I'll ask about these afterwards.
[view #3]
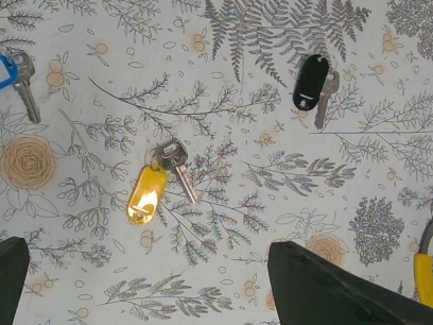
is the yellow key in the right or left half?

left

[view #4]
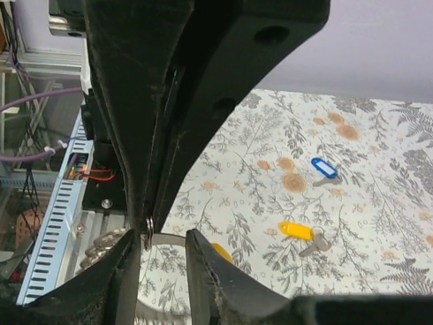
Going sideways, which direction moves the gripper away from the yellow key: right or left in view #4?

left

